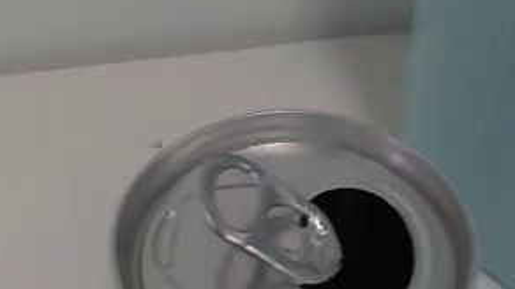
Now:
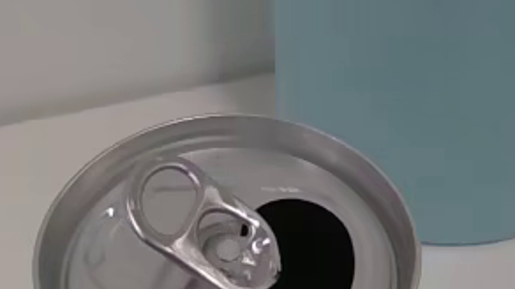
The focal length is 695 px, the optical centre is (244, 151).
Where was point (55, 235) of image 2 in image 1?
moved
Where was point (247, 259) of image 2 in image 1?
moved
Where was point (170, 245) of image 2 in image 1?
moved
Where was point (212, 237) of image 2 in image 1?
moved
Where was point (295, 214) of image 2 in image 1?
moved
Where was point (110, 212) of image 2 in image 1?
moved
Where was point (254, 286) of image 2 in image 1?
moved
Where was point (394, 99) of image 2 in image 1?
out of view
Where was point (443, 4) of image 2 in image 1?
out of view
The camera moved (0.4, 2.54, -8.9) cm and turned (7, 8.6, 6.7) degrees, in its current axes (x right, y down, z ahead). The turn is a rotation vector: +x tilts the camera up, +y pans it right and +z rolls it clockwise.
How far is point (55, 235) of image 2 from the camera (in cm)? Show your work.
Match in image 1: it moved, so can't triangulate
Depth by eye: about 11.0 cm
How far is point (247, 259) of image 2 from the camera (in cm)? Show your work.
Match in image 1: it moved, so can't triangulate
Depth by eye: about 10.4 cm
